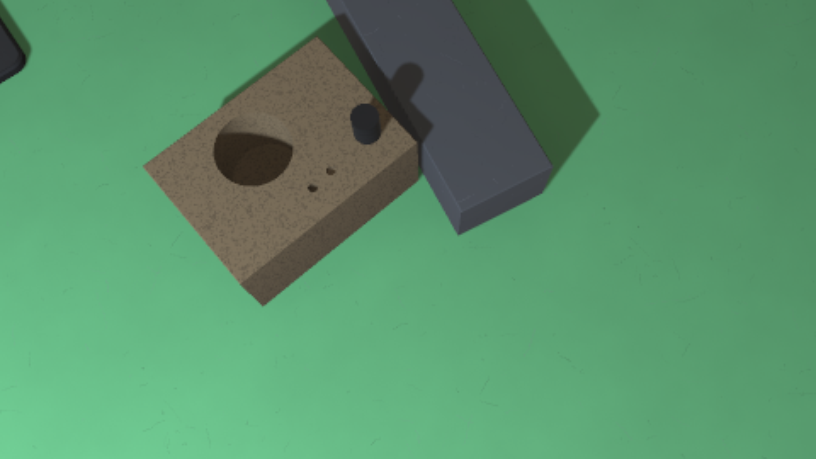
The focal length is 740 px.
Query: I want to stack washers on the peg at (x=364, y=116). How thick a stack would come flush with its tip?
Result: 1.8 centimeters
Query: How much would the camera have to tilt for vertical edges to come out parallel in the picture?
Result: 72 degrees
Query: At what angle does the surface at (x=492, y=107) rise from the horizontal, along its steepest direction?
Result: 0 degrees
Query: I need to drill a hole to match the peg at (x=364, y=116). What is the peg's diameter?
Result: 1.5 centimeters
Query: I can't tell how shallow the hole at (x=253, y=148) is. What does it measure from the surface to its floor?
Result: 4.1 centimeters
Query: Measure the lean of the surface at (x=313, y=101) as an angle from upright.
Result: 90 degrees
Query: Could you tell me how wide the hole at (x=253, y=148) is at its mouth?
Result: 4.4 centimeters
